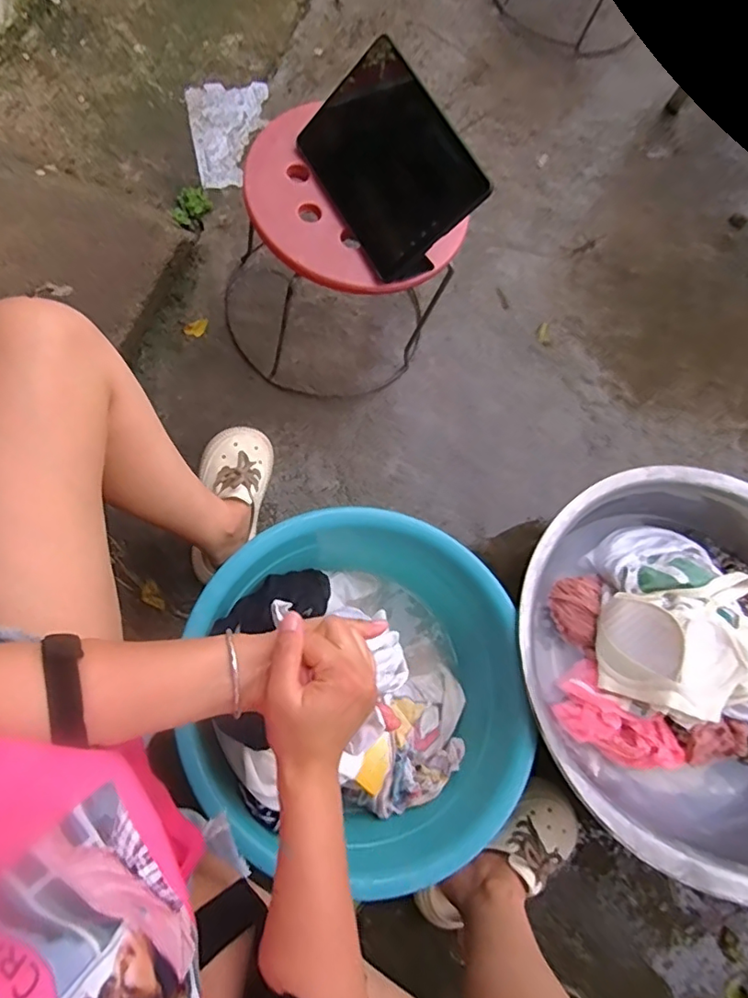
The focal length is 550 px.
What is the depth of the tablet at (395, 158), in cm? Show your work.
Opposite edges: (318, 109), (430, 266)
Real size ≈ 24.0 cm
Size in the image = √((430 − 318)² + (266 − 109)²) = 193 px
Distance from the camera = focal length × real size / size in the image = 550 × 24.0 / 193 = 68.4 cm
